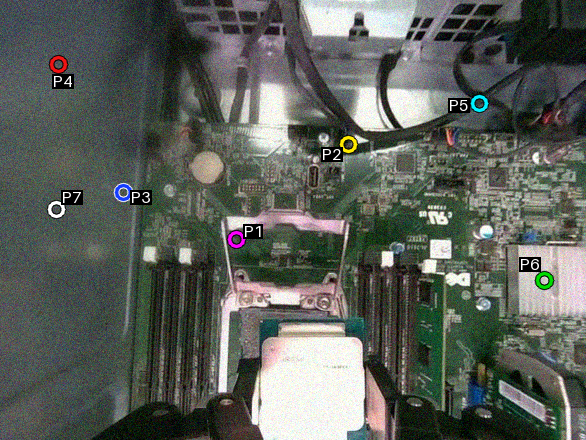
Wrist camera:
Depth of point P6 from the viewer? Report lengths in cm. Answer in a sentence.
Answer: Point P6 sits about 20.7 cm away.
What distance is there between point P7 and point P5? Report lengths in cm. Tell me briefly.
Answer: 22.7 cm
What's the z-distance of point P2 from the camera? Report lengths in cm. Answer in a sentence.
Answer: The camera is 22.7 cm from point P2.
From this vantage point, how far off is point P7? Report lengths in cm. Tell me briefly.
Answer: Around 14.6 cm.
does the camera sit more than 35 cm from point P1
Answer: no
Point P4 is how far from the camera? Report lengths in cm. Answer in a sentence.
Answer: It's 14.2 cm away.
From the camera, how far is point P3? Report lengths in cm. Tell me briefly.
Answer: Looks like 20.5 cm.
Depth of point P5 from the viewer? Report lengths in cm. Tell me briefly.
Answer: Looks like 21.3 cm.
